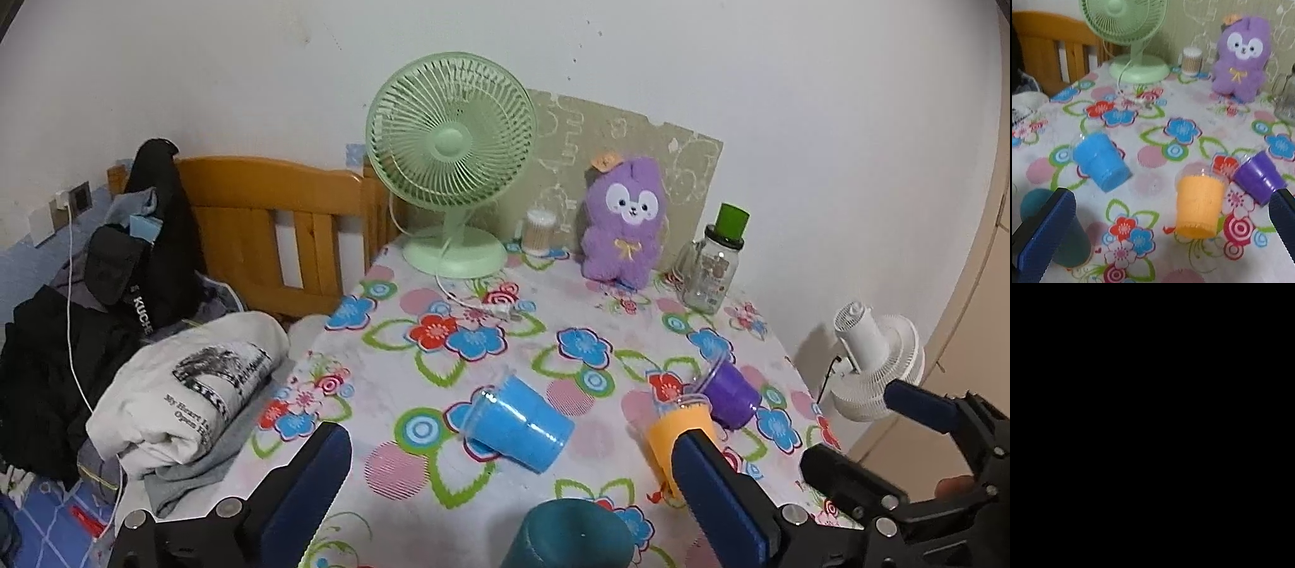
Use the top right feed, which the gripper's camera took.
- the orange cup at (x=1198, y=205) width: 0.060 m.
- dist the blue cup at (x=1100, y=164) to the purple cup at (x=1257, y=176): 0.232 m.
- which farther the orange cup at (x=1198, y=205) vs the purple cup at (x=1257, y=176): The purple cup.
